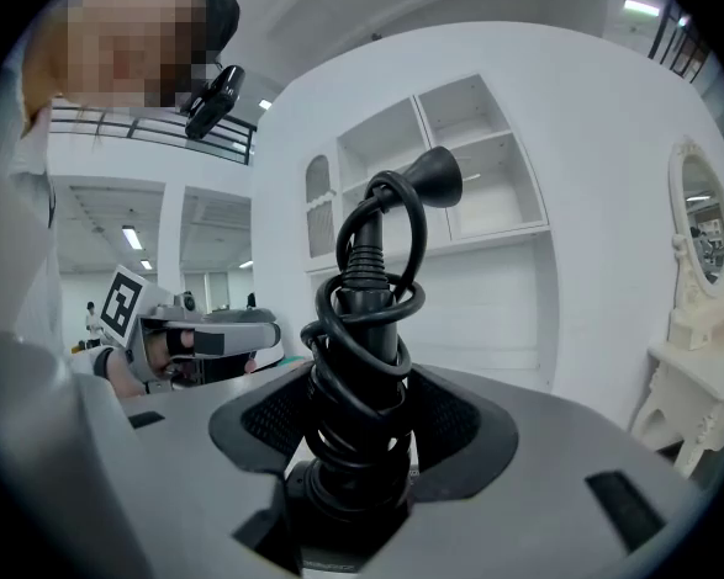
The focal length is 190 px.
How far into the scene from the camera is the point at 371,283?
96mm

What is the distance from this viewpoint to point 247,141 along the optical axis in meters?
1.96

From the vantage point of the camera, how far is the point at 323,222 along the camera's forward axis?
83.3 cm

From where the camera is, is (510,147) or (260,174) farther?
(260,174)

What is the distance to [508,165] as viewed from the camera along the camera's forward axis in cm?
52.1

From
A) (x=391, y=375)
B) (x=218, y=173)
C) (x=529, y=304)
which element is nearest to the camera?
(x=391, y=375)

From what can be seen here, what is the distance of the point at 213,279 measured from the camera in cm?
421.5

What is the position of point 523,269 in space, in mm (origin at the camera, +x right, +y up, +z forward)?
(626, 70, 585)

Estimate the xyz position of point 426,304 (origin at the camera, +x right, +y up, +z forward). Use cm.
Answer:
(29.8, -7.4, 83.9)

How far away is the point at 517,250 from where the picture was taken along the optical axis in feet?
1.95

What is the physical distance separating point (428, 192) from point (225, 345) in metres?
0.19

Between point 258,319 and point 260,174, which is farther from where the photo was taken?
point 260,174

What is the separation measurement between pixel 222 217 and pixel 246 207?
602mm

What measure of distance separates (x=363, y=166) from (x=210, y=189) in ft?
6.07

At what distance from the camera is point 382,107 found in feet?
1.96

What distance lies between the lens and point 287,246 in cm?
146.1

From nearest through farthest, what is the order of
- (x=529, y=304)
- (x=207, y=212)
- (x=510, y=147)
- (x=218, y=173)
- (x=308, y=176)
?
1. (x=510, y=147)
2. (x=529, y=304)
3. (x=308, y=176)
4. (x=218, y=173)
5. (x=207, y=212)

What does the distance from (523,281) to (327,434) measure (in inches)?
32.40

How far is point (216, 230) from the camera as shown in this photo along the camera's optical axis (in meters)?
2.81

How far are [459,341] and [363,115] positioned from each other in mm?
1415

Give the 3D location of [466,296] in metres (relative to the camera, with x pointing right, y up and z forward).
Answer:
(0.444, -0.033, 0.729)

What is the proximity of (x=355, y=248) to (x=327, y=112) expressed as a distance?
1693 millimetres

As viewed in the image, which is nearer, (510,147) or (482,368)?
(510,147)
